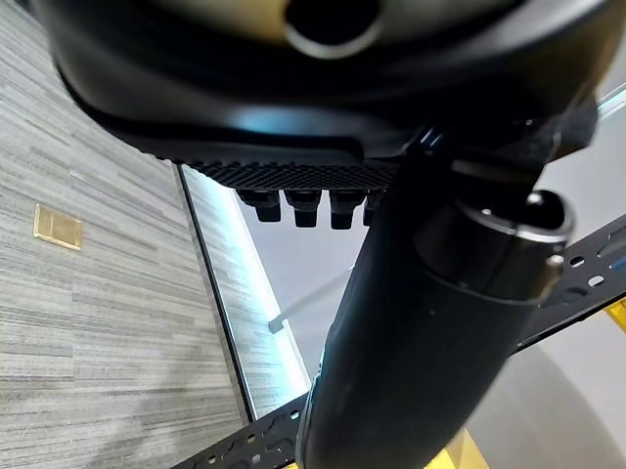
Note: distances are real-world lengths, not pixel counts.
Straight-line distance, the spot at column 62, row 345 to the spot at column 80, row 261: 0.25 m.
Straight-line distance, the spot at column 517, row 313 to the spot at column 199, row 270: 1.30 m.
Straight-line distance, the spot at column 326, row 408 to the spot at column 93, row 177: 1.26 m.
Seen from the camera, of the spot at column 97, row 399 and the spot at column 80, row 261 the further one is the spot at column 80, row 261.
Of the spot at column 93, row 177 and the spot at column 62, row 345, the one farther from the camera is the spot at column 93, row 177.
Between the spot at column 199, row 270 and the spot at column 326, row 408, the one lying at greater depth is the spot at column 199, row 270.
